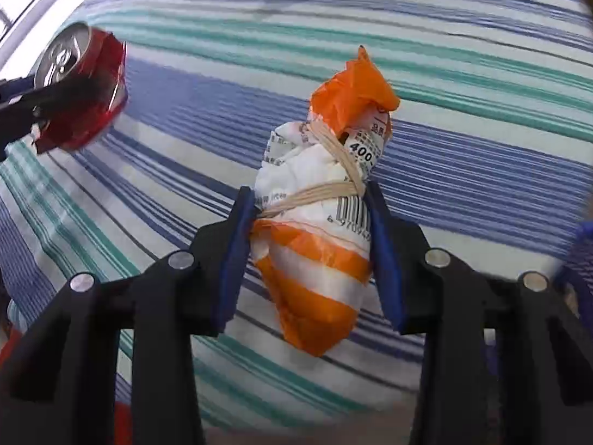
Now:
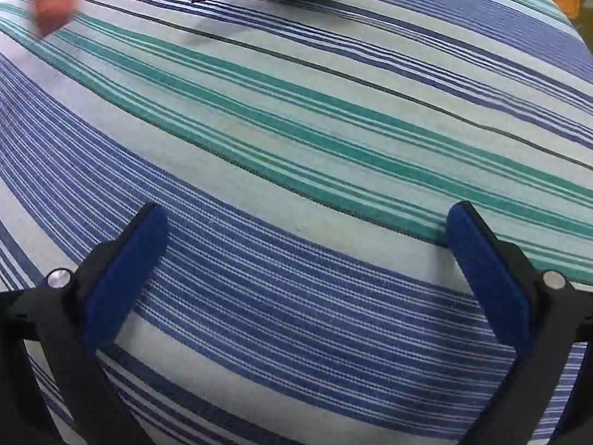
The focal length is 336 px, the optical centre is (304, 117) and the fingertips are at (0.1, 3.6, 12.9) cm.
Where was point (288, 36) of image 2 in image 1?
[319, 2]
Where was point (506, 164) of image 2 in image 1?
[471, 54]
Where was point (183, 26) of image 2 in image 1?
[250, 9]
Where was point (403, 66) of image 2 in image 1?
[395, 7]
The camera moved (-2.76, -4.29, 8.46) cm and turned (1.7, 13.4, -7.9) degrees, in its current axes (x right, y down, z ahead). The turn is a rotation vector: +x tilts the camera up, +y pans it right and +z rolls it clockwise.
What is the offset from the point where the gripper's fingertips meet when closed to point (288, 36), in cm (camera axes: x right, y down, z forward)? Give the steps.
Same point in image 1: (319, 2)
Lens distortion: too large to triangulate
Depth by eye ≈ 17.4 cm
Right of the camera = (x - centre x) · depth / focal length = (288 - 304) · 17.4 / 336 = -0.8 cm
Down from the camera = (y - centre y) · depth / focal length = (36 - 117) · 17.4 / 336 = -4.2 cm
Offset = (right, down, depth) - fingertips = (-0.8, -4.2, 17.4) - (0.1, 3.6, 12.9) = (-0.9, -7.8, 4.5) cm
Between the fingers? no
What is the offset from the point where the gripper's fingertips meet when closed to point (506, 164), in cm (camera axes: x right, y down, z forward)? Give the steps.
Same point in image 1: (471, 54)
Lens distortion: noticeable, but triangulation still works here
With the camera's turn undone = (471, 54) rotated by (-1.7, -13.4, 7.9) degrees = (387, 85)
Shift in x = 387 - 506 = -119 px
Pixels from centre = 387 - 304 = 83 px
Depth = (focal length · move right - pixels from centre · move ahead) / shift = (336 · (-2.76) - 83 · 8.46) / (-119) = (-927.36 - 702.18) / (-119) = -1629.54 / (-119) = 13.7 cm
Right of the camera ≈ 9.6 cm
Down from the camera ≈ 2.2 cm
Offset = (right, down, depth) - fingertips = (9.6, 2.2, 13.7) - (0.1, 3.6, 12.9) = (9.5, -1.4, 0.8) cm
Between the fingers? no
